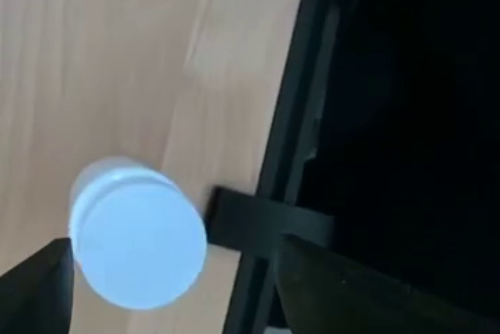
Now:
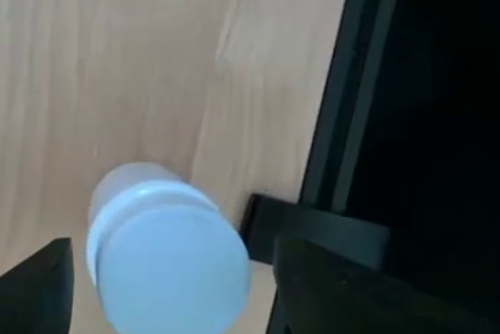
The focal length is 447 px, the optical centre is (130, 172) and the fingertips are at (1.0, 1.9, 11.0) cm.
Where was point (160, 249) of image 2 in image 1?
[131, 222]
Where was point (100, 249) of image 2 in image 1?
[80, 225]
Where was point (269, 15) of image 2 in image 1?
[232, 28]
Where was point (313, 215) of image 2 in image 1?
[268, 205]
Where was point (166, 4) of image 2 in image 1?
[142, 19]
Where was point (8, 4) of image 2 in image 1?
[1, 16]
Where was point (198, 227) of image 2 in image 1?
[163, 206]
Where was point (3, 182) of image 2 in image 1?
out of view
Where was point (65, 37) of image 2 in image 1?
[51, 47]
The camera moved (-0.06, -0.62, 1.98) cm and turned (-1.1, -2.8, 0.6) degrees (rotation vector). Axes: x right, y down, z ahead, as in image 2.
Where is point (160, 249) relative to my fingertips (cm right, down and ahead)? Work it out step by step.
Match in image 1: (131, 222)
Lens distortion: small
Without the rotation = (131, 222) rotated by (1.1, 2.8, -0.6) degrees = (153, 213)
Disparity in y = 213 - 249 = -36 px
Pixels from centre = 213 - 172 = 41 px
Depth = (focal length · move down - pixels from centre · move ahead) / disparity = (447 · (-0.62) - 41 · 1.98) / (-36) = (-277.14 - 81.18) / (-36) = -358.32 / (-36) = 10.0 cm
Right of the camera = (x - centre x) · depth / focal length = (160 - 130) · 10.0 / 447 = 0.7 cm
Down from the camera = (y - centre y) · depth / focal length = (249 - 172) · 10.0 / 447 = 1.7 cm
From the fingertips = (right, down, depth) - fingertips = (0.7, 1.7, 10.0) - (1.0, 1.9, 11.0) = (-0.3, -0.2, -1.0) cm
Between the fingers? yes
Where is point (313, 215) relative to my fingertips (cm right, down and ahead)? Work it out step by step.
Match in image 1: (268, 205)
Lens distortion: small
Without the rotation = (268, 205) rotated by (1.1, 2.8, -0.6) degrees = (292, 195)
Disparity in x = 292 - 313 = -21 px
Pixels from centre = 292 - 130 = 162 px
Depth = (focal length · move right - pixels from centre · move ahead) / disparity = (447 · (-0.06) - 162 · 1.98) / (-21) = (-26.82 - 320.76) / (-21) = -347.58 / (-21) = 16.6 cm
Right of the camera = (x - centre x) · depth / focal length = (313 - 130) · 16.6 / 447 = 6.8 cm
Down from the camera = (y - centre y) · depth / focal length = (215 - 172) · 16.6 / 447 = 1.6 cm
From the fingertips = (right, down, depth) - fingertips = (6.8, 1.6, 16.6) - (1.0, 1.9, 11.0) = (5.8, -0.3, 5.6) cm
Between the fingers? no
